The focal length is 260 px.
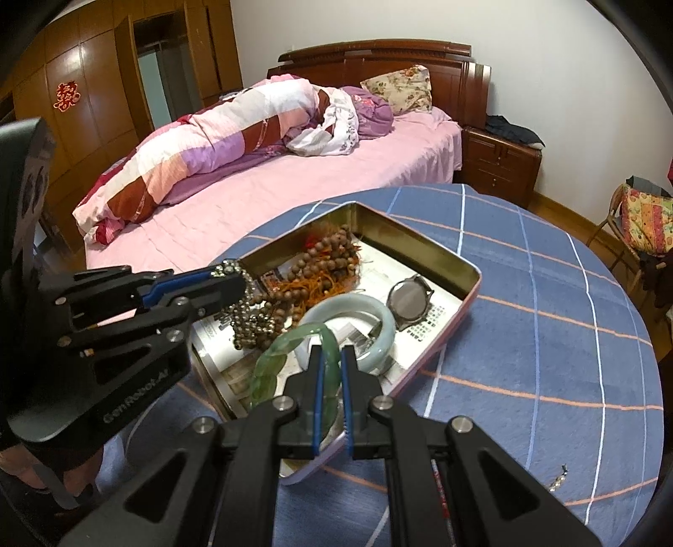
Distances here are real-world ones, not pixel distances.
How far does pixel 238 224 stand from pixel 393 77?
1532 millimetres

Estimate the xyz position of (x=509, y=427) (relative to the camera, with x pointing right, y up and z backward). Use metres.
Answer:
(0.132, -0.102, -0.132)

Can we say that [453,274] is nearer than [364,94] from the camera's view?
Yes

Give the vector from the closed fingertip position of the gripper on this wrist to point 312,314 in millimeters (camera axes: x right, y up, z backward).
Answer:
(-13, 16, -68)

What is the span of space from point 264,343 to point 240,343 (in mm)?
19

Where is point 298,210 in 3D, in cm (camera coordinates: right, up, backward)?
(-3.8, 10.0, -32.2)

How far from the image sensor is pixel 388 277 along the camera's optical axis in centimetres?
23.5

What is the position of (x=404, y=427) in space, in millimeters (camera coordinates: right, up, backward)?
(22, -41, -65)

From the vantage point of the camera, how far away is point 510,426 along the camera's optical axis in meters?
0.133

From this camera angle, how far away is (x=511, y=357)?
169 millimetres

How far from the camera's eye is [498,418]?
140mm

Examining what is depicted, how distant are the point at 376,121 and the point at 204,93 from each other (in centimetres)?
227.6

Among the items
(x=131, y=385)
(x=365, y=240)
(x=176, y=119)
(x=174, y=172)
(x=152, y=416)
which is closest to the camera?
(x=131, y=385)

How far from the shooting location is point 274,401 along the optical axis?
79 mm

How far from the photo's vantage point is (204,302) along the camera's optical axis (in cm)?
12.3

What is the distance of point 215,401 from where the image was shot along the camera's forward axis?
0.147 metres

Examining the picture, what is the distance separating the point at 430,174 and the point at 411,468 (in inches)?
45.83

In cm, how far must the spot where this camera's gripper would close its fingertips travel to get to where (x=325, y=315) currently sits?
7.5

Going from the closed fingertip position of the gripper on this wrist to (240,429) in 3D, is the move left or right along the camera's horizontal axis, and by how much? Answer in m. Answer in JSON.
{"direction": "left", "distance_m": 0.028}

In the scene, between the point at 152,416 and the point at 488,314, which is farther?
the point at 488,314

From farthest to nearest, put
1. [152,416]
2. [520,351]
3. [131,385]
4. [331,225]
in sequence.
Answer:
[331,225], [520,351], [152,416], [131,385]

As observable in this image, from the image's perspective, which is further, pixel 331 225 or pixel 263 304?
pixel 331 225

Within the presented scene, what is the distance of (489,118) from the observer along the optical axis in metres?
1.222

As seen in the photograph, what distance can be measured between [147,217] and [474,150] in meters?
1.750

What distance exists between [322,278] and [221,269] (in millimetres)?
87

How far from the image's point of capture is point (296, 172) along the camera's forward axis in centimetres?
78.7

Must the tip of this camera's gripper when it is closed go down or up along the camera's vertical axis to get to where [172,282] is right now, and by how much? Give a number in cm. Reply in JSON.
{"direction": "up", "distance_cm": 4.0}
